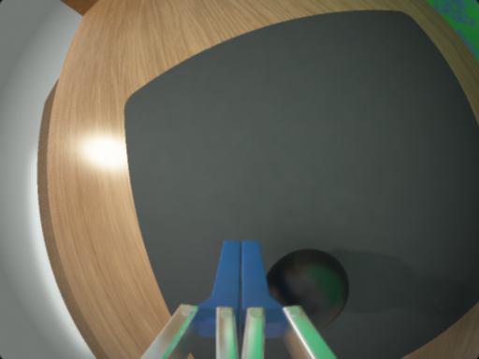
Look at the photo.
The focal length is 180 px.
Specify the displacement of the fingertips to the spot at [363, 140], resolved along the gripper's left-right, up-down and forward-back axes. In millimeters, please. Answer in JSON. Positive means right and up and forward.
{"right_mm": 95, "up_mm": 66, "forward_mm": 38}
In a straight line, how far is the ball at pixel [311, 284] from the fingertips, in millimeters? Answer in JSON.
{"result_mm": 47}
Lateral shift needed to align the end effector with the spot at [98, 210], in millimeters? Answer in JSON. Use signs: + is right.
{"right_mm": -191}
